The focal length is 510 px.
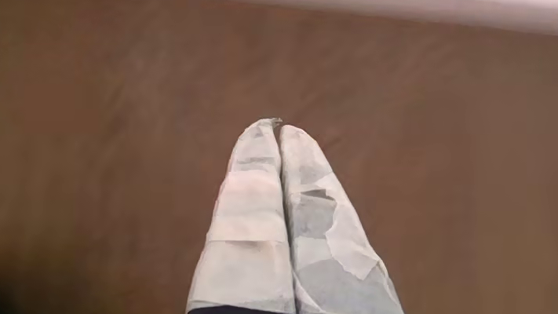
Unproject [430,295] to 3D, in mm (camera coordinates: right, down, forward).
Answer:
(214, 198, 744)

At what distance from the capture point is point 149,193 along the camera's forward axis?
694 mm

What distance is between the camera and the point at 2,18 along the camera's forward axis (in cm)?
68.6

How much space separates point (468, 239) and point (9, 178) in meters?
0.657

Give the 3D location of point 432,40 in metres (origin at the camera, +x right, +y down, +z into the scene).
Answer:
(0.224, -0.171, 0.775)

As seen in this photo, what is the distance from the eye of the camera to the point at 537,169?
0.786 metres

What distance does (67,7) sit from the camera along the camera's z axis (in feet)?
2.303

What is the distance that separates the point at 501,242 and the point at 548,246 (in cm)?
7.7

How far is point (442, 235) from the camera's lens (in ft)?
2.469

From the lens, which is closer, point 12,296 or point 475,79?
point 12,296

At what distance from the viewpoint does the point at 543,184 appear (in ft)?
2.582

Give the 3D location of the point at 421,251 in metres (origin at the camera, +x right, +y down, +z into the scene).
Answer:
(0.202, 0.136, 0.745)

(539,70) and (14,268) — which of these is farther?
(539,70)

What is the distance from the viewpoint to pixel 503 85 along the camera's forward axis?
2.580 feet

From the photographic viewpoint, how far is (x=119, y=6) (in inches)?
28.11

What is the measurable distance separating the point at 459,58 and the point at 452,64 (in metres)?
0.015

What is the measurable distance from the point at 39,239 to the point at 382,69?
1.781 feet

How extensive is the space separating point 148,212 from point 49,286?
0.549 feet

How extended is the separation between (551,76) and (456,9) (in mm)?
182

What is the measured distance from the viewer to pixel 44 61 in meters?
0.689
